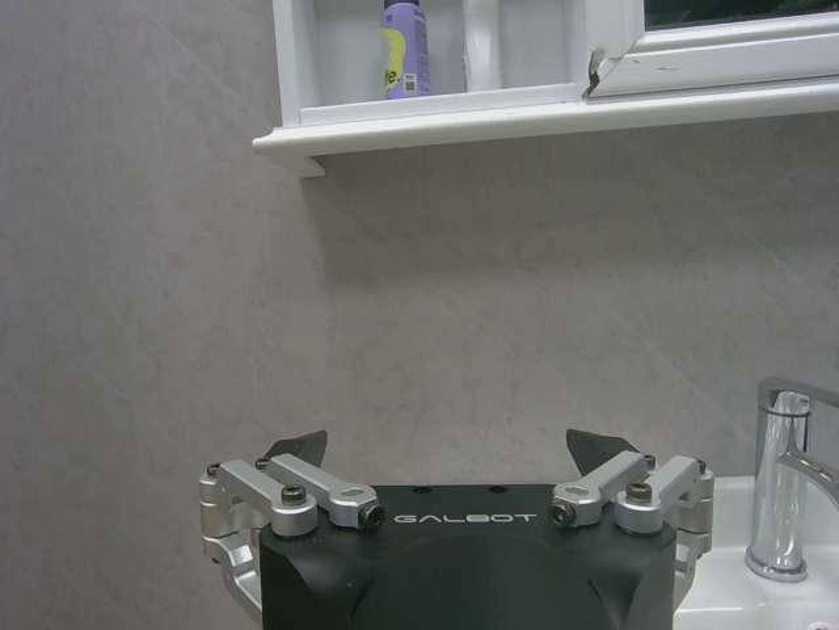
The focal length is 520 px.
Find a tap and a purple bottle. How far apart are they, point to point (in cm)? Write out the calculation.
Tap: pixel (788, 466), depth ≈ 47.2 cm
Purple bottle: pixel (407, 36), depth ≈ 48.2 cm
Difference in the image plane ≈ 53.5 cm
Depth difference = 48.2 − 47.2 = 1.0 cm
Distance = √(difference in the image plane² + depth difference²) = √(53.5² + 1.0²) = 53.5 cm
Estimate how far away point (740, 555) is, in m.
0.529
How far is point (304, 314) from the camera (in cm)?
59.6
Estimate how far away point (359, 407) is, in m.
0.600
